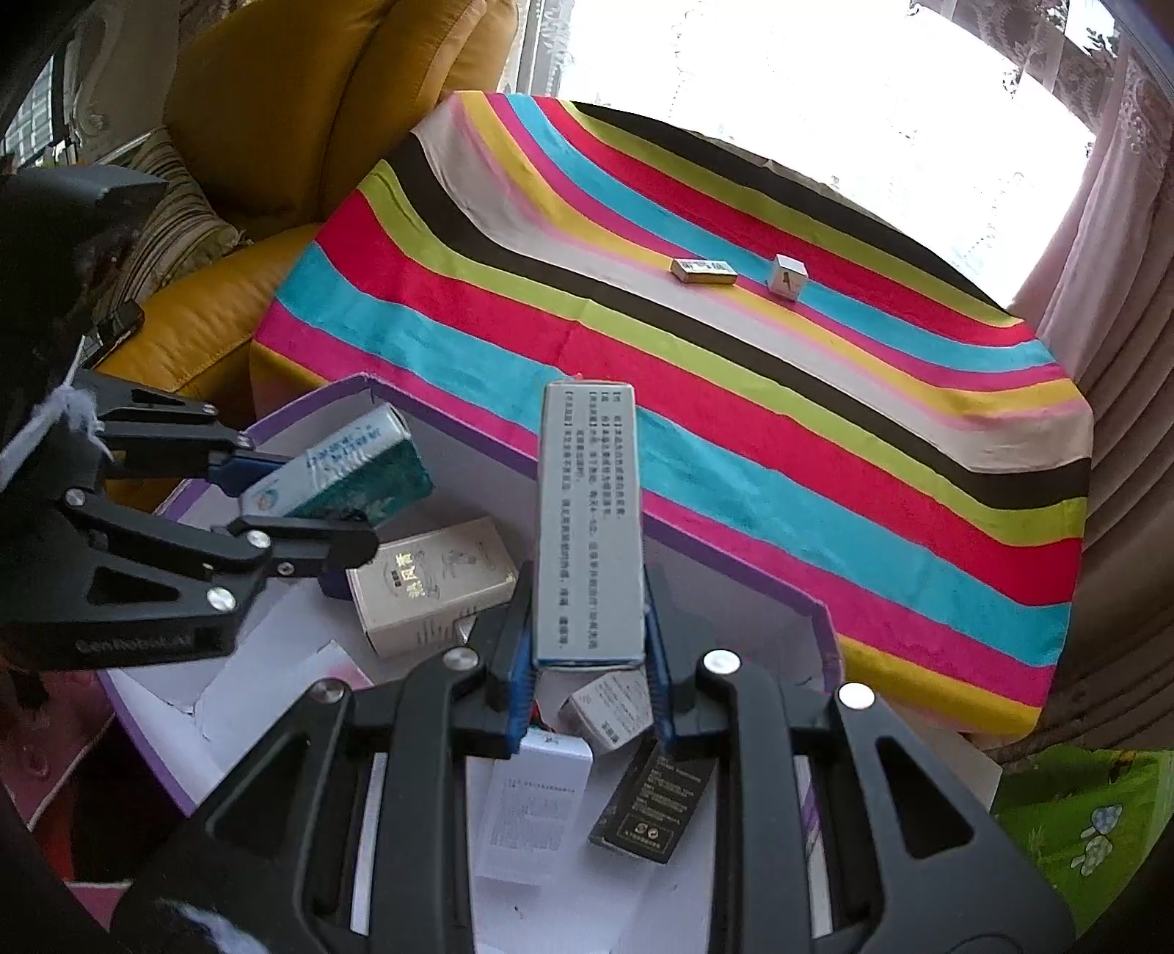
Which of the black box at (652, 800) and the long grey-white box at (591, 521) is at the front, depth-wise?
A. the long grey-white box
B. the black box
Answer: A
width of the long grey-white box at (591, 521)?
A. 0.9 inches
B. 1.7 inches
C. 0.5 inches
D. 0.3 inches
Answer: A
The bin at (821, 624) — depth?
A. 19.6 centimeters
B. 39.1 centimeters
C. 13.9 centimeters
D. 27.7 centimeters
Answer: A
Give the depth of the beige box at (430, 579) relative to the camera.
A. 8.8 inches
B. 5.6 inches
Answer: A
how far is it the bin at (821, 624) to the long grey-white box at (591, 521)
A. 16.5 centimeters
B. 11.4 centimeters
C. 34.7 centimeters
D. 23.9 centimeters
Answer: A
